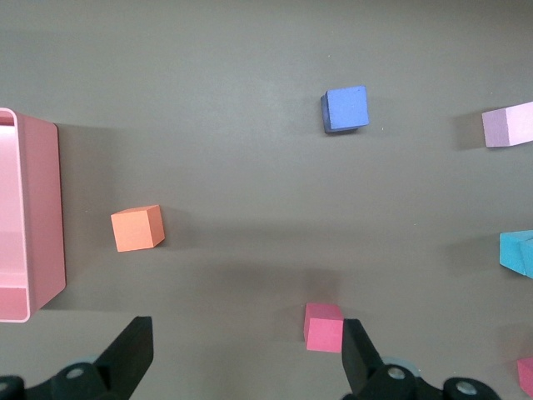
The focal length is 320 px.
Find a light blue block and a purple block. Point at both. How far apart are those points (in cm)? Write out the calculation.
Light blue block: pixel (513, 249), depth ≈ 54.8 cm
Purple block: pixel (508, 127), depth ≈ 49.5 cm
Difference across the image ≈ 20.3 cm
Depth difference = 54.8 - 49.5 = 5.3 cm
Straight-line distance = √(difference across the image² + depth difference²) = √(20.3² + 5.3²) = 21.0 cm
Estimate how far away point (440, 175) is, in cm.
56.0
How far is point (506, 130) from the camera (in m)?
0.501
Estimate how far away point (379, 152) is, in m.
0.554
